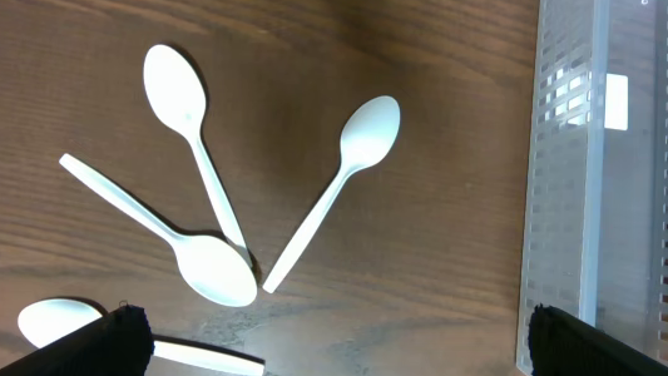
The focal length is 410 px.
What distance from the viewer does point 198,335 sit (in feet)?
0.930

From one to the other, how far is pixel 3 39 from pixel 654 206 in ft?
1.658

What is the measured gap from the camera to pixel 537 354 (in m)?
0.092

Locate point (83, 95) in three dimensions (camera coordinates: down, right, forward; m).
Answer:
(-0.066, -0.181, 0.291)

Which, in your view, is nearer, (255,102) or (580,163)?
(580,163)

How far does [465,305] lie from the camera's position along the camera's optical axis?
301 mm

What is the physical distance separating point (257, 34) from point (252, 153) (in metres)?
0.091

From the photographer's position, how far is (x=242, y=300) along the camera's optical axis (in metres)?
0.283

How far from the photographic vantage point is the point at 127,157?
0.950 ft

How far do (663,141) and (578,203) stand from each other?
14.9 centimetres

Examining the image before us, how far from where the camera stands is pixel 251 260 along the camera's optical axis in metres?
0.291

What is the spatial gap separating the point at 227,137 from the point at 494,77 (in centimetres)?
21.1

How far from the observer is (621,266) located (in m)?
0.311

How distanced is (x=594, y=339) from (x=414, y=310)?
0.233 metres

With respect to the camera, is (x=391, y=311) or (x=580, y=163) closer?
(x=580, y=163)

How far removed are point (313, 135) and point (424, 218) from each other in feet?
0.336

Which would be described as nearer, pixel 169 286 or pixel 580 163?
pixel 580 163

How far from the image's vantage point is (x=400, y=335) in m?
0.295

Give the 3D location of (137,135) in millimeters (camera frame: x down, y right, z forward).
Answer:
(-37, -142, 291)

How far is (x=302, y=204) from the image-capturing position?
0.297 m

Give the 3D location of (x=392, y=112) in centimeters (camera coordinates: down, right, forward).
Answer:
(-5.7, 4.4, 30.7)
